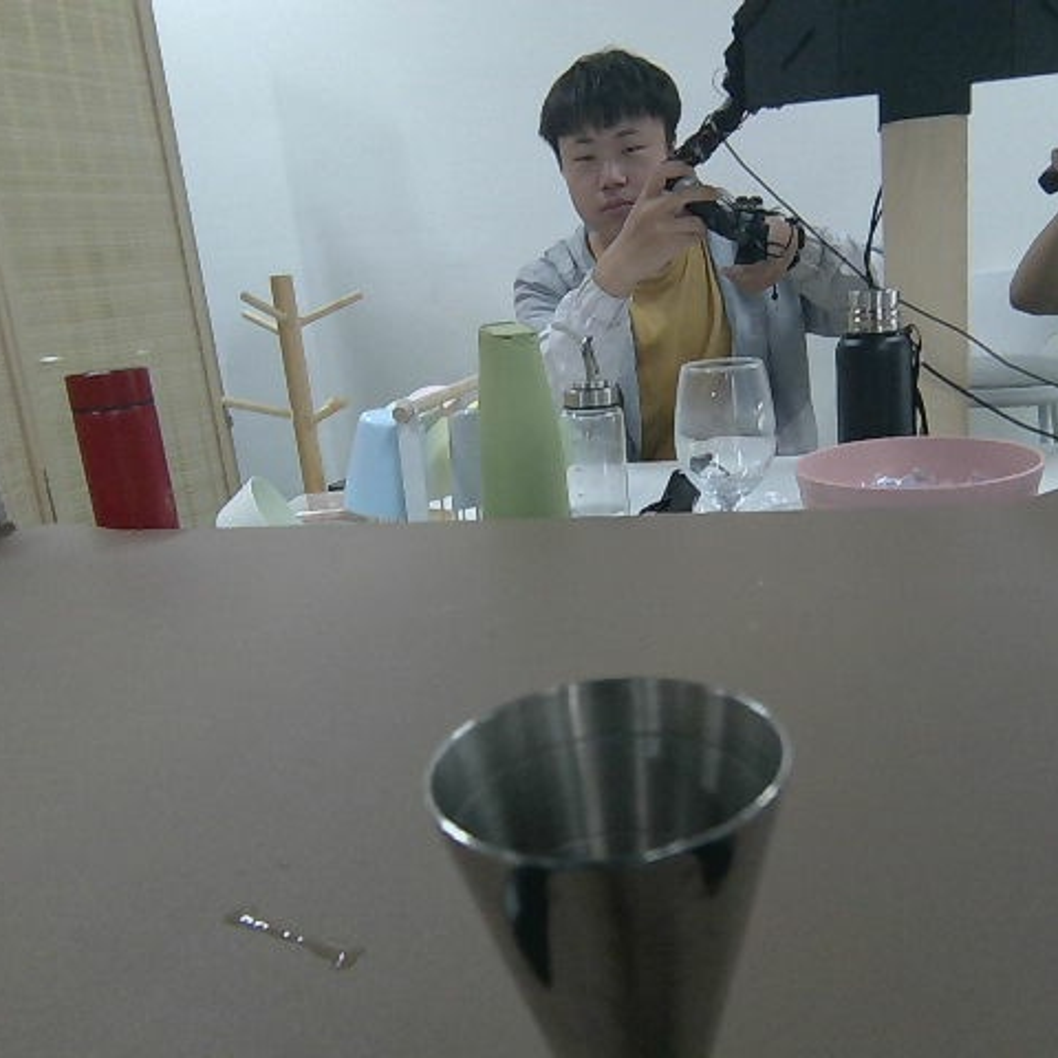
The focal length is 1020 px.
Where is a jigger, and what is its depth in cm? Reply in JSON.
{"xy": [605, 805], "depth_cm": 15.4}
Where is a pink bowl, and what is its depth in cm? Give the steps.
Position in the image: (829, 486)
Edge pixels: (796, 472), (1041, 472)
Apparent span = 1041 - 796 = 245 px
Real span ≈ 19.7 cm
Depth = focal length * real span / apparent span = 1020 * 19.7 / 245 = 82.0 cm
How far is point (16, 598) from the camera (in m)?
0.656
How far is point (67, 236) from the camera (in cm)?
167.0
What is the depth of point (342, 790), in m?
0.375
